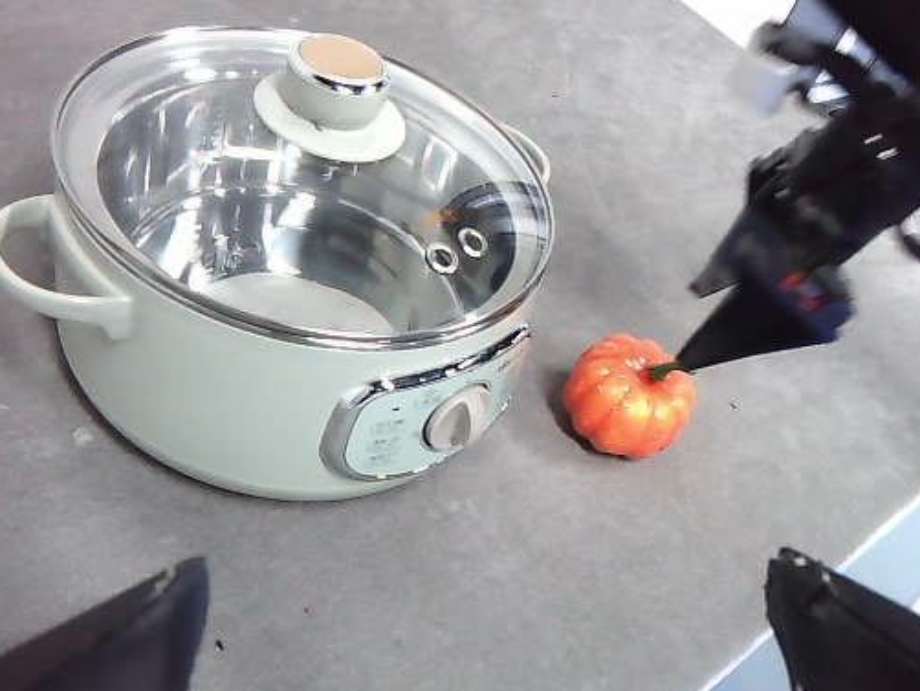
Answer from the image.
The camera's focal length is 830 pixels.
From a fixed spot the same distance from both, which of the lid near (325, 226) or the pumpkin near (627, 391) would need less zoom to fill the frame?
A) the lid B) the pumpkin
A
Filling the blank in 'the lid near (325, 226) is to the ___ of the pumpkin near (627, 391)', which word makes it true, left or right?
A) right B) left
B
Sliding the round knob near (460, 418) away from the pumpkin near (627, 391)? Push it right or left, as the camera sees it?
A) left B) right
A
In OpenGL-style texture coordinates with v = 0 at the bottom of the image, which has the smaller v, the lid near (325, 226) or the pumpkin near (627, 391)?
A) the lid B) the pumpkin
B
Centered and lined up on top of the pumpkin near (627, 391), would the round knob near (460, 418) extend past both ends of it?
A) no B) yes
A
